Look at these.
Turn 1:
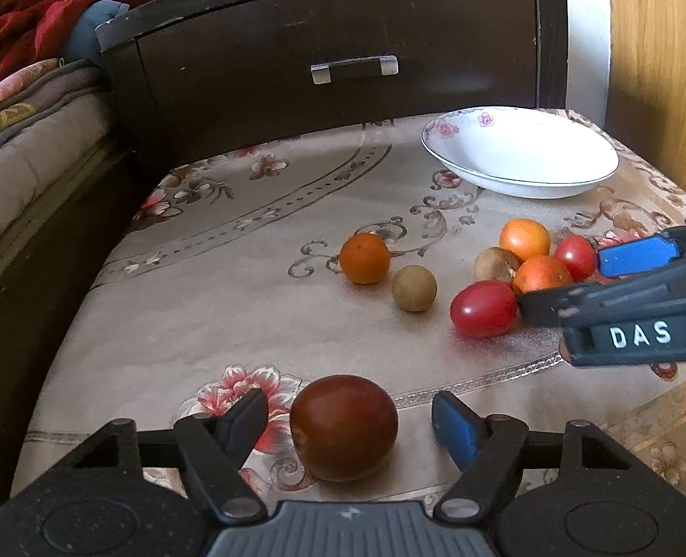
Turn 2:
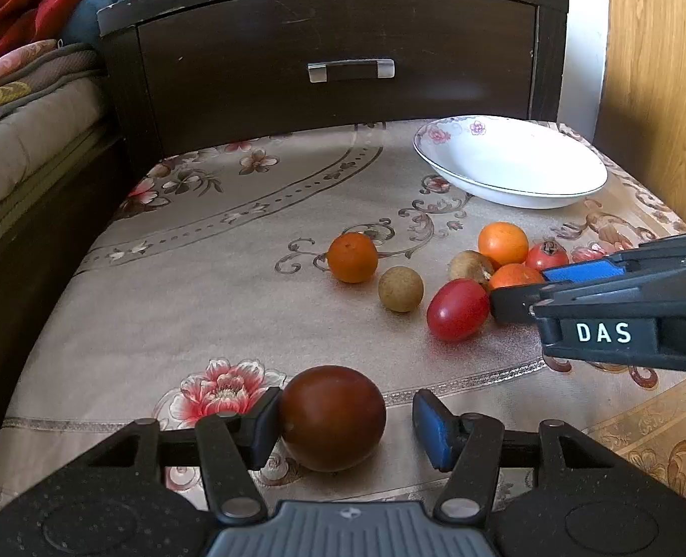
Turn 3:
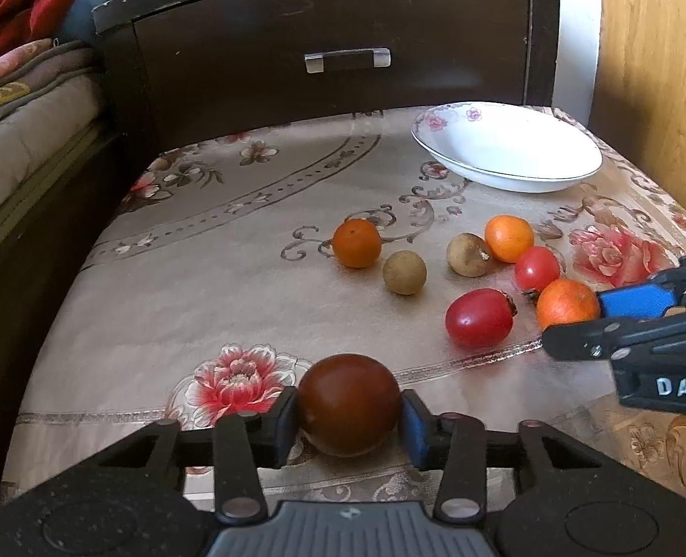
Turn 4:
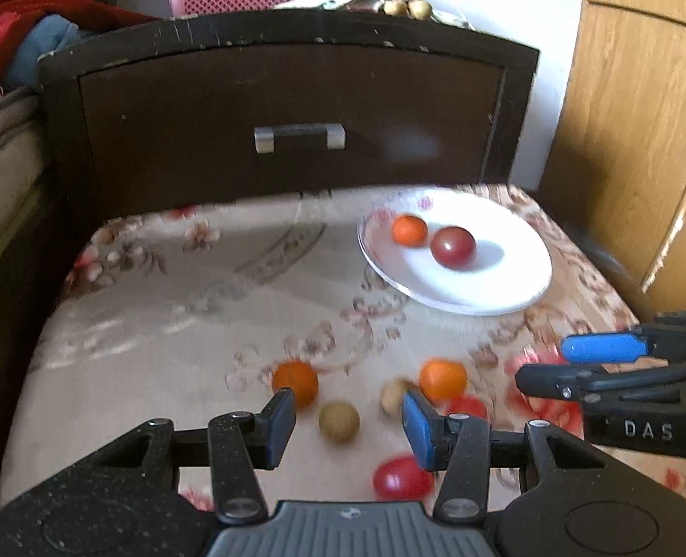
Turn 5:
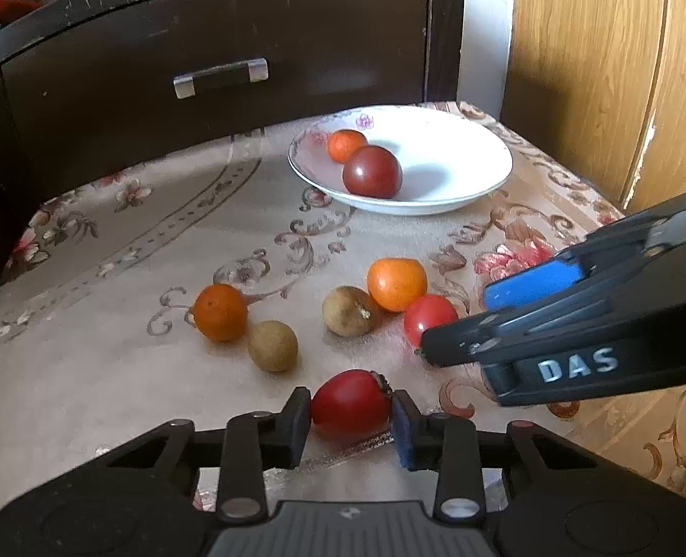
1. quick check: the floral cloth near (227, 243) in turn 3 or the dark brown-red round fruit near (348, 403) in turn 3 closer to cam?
The dark brown-red round fruit.
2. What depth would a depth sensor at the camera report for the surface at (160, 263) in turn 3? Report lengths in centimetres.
25.6 cm.
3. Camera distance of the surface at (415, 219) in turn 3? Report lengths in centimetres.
27.3 cm.
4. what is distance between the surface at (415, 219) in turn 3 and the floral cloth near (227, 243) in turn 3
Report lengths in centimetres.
14.1 cm.
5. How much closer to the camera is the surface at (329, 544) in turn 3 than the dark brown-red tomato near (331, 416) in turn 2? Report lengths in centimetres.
7.5 cm.
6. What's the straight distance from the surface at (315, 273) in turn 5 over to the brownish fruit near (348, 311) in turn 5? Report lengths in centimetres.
5.6 cm.
